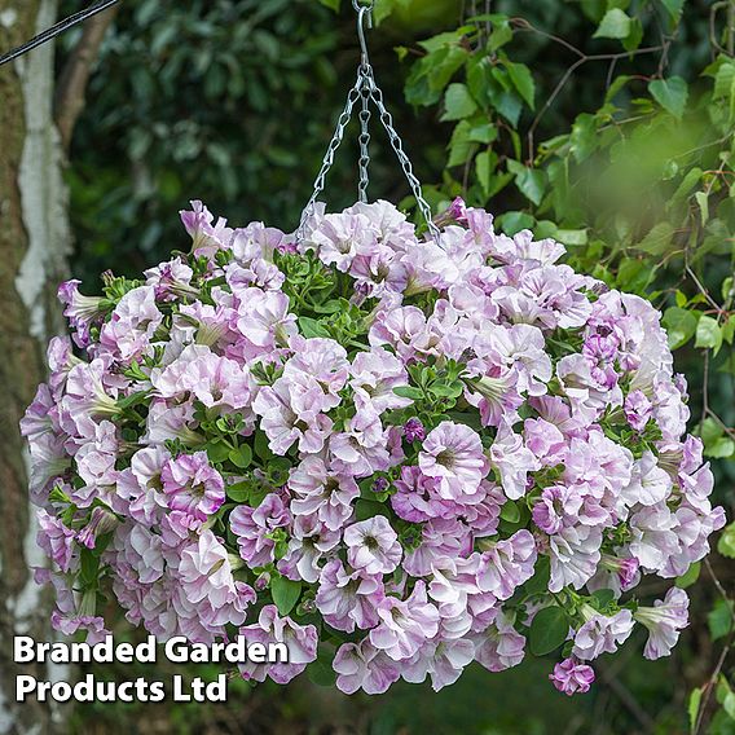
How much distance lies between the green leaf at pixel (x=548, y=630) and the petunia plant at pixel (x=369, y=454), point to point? Estimated: 26.6 cm.
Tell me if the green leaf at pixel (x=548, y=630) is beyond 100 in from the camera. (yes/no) No.
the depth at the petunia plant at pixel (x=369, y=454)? Around 153.5 cm.
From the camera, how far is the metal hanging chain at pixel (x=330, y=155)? It's 175.2 cm away.
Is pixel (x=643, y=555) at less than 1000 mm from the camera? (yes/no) No.
